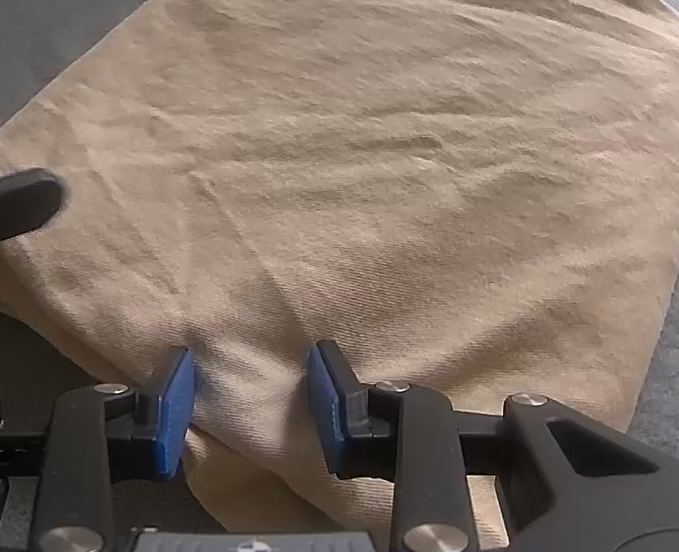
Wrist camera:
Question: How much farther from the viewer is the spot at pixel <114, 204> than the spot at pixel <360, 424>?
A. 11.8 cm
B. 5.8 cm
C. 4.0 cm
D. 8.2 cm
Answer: D

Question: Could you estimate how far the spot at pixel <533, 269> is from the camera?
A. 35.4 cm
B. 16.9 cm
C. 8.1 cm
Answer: B

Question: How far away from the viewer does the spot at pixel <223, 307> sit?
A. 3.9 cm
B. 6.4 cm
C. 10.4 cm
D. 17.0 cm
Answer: D

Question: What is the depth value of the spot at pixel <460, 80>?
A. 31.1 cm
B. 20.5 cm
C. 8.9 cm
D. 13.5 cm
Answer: B

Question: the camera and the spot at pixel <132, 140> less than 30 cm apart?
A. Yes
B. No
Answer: A

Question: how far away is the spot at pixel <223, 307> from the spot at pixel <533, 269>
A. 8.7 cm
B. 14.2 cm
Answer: A

